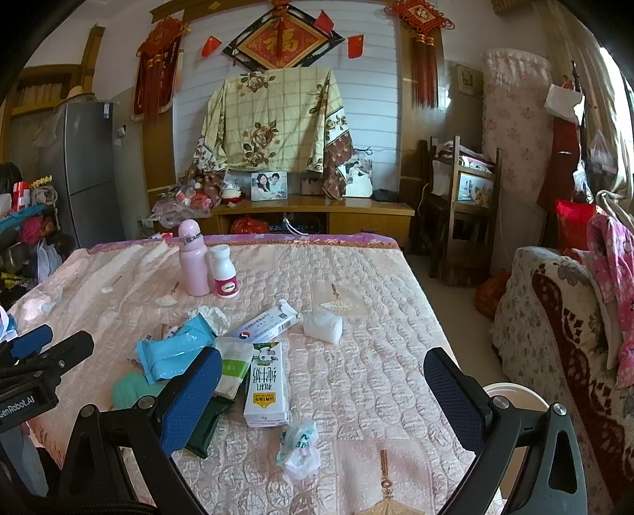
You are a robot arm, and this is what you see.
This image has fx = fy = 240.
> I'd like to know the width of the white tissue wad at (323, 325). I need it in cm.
around 6.5 centimeters
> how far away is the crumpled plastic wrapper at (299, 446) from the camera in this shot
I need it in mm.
around 192 millimeters
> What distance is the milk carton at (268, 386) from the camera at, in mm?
around 250 millimeters
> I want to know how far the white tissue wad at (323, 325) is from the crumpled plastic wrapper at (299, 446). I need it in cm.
around 18.8 centimeters
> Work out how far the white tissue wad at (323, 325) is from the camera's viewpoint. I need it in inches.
around 14.0 inches
